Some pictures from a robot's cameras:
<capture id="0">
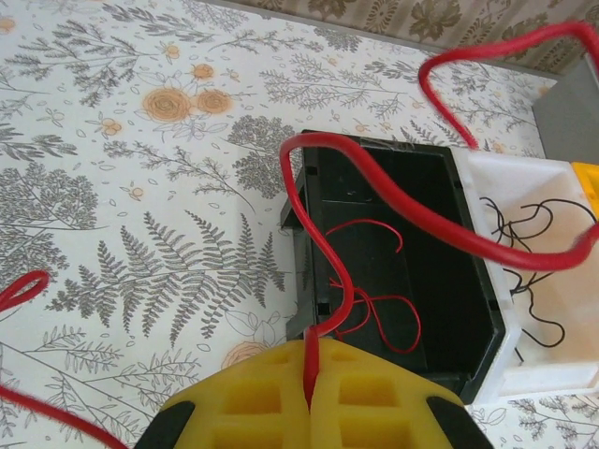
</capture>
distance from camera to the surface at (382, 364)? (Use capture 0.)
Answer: 7.5 cm
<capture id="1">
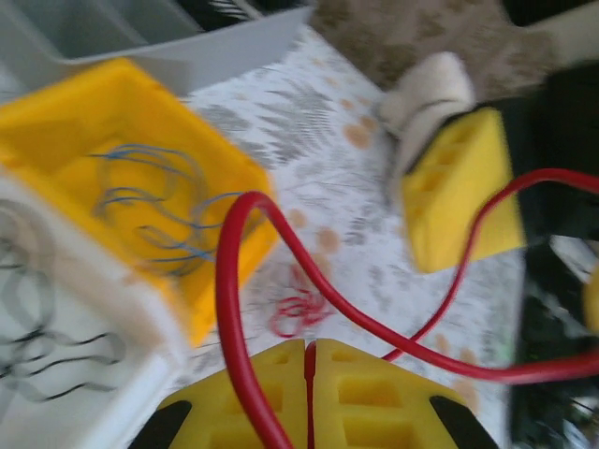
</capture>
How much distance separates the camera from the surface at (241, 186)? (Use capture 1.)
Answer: 28.7 cm
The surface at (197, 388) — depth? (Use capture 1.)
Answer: 6.8 cm
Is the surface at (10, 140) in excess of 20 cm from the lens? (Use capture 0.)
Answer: yes
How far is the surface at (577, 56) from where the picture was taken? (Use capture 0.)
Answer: 53.8 cm
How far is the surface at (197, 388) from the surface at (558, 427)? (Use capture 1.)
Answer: 48.6 cm
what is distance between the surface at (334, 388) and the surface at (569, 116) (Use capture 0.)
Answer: 48.2 cm
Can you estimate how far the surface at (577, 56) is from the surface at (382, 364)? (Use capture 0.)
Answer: 66.9 cm
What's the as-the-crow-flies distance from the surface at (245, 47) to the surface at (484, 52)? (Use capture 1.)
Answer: 35.9 cm
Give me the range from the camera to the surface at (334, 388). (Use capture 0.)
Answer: 6.8 cm
